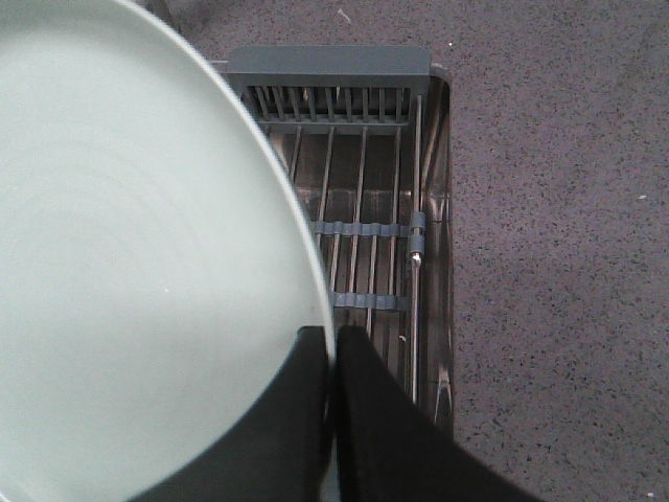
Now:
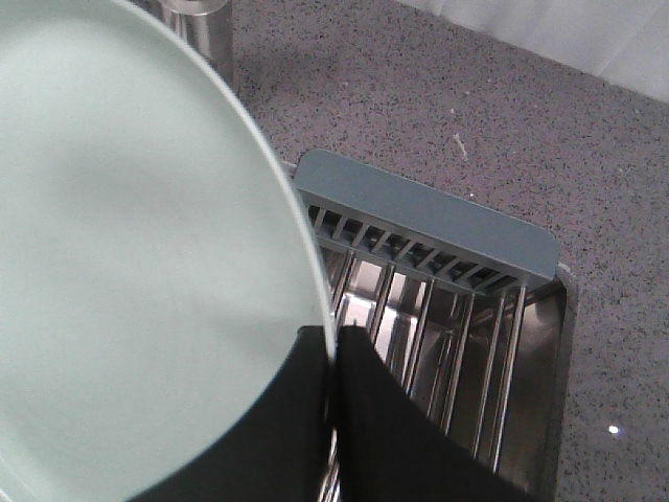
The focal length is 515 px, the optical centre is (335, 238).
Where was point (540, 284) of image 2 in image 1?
[427, 86]
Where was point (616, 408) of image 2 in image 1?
[493, 137]
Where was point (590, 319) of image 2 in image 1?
[463, 90]
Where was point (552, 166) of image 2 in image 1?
[417, 8]
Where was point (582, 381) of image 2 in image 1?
[463, 128]
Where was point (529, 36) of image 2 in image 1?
out of view
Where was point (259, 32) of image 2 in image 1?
out of view
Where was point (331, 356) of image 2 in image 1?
on the gripper
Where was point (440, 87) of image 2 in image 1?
out of view
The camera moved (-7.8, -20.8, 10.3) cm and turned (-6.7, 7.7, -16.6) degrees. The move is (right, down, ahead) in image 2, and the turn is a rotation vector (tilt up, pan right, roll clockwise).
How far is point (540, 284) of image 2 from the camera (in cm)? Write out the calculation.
Match in image 1: (427, 86)
Lens distortion: small
With the camera's turn undone = (427, 86) rotated by (6.7, -7.7, 16.6) degrees = (409, 46)
Parallax in y = 46 - 284 = -238 px
Pixels from centre = 46 - 238 = -192 px
Depth = (focal length * move down - pixels from centre * move ahead) / parallax = (515 * (-20.8) - (-192) * 10.3) / (-238) = (-10712 - (-1977.6)) / (-238) = -8734.4 / (-238) = 36.7 cm
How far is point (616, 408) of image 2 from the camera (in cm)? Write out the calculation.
Match in image 1: (493, 137)
Lens distortion: small
With the camera's turn undone = (493, 137) rotated by (6.7, -7.7, 16.6) degrees = (454, 118)
Parallax in y = 118 - 408 = -290 px
Pixels from centre = 118 - 238 = -120 px
Depth = (focal length * move down - pixels from centre * move ahead) / parallax = (515 * (-20.8) - (-120) * 10.3) / (-290) = (-10712 - (-1236)) / (-290) = -9476 / (-290) = 32.7 cm
